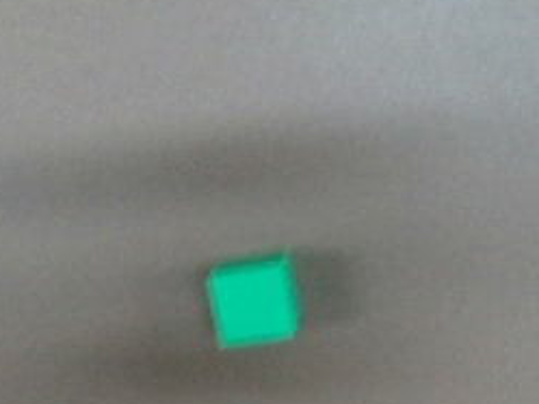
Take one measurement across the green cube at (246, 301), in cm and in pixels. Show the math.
Physical size ≈ 4.0 cm
Edge pixels: (211, 307), (297, 294)
Size in the image = sqrt((297 - 211)^2 + (307 - 294)^2) = 87 px
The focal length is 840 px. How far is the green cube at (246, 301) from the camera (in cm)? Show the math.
Distance from the camera = focal length * physical size / size in the image = 840 * 4.0 / 87 = 38.6 cm
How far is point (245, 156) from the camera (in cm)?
39.8
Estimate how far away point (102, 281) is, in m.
0.422
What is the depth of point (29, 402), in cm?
44.4
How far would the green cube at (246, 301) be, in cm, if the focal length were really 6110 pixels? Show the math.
Distance from the camera = focal length * physical size / size in the image = 6110 * 4.0 / 87 = 280.9 cm
